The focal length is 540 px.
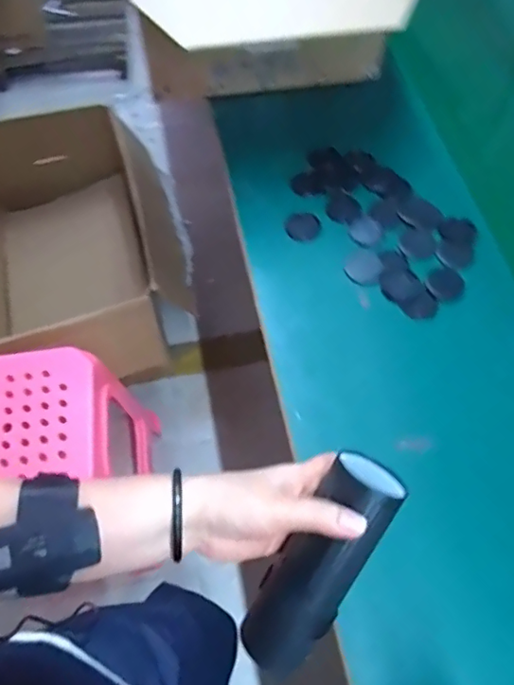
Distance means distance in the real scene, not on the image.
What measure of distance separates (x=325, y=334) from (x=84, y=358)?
486 mm

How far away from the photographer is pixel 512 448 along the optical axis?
2.101ft

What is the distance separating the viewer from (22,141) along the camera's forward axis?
4.725 feet

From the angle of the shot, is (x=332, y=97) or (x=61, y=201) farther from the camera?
(x=61, y=201)

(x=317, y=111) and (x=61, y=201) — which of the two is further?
(x=61, y=201)

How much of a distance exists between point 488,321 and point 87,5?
7.130ft

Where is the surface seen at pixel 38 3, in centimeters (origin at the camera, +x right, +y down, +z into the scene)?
(-78.7, -122.2, 196.4)

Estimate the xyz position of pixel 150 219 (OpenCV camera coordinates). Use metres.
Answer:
(-0.281, -0.324, 1.426)

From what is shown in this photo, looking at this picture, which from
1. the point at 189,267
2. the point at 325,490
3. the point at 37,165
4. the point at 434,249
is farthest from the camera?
the point at 37,165

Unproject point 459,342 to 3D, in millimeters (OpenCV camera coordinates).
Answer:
(258, 1, 688)

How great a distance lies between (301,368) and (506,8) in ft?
4.335

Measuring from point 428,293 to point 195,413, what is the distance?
0.798 metres

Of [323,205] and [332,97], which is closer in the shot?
[323,205]

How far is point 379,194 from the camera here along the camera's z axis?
811 millimetres

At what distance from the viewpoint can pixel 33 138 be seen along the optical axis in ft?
4.743

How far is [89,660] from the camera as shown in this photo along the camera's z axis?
452mm

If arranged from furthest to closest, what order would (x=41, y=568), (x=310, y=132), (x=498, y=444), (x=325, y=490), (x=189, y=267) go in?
(x=189, y=267) > (x=310, y=132) > (x=498, y=444) > (x=325, y=490) > (x=41, y=568)

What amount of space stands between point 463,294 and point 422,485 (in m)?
0.256

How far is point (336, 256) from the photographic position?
75.1cm

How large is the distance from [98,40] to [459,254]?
1.904 metres

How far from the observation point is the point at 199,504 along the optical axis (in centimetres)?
35.4

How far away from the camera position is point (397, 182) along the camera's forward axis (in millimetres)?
830

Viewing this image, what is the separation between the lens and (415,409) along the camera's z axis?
2.223 ft
